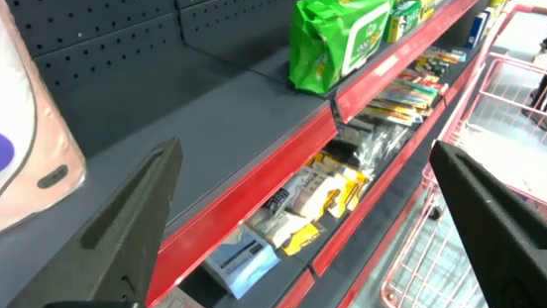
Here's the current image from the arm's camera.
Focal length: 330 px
For the grey shelf board located at (165, 130) versus the pale wrapped paper pack located at (8, 130), the deeper object is the grey shelf board.
Along the camera's viewing axis, pixel (99, 288) is 7.1 cm out.
In camera coordinates, pixel (427, 298) has a depth of 110.1 cm.
The distance between the lens and pixel (176, 81) is 48.1 cm.
The distance between the lens and pixel (248, 154) is 35.3 cm.
A string stretched from the grey shelf board located at (165, 130) to the pale wrapped paper pack located at (8, 130) would measure 15.5 cm.
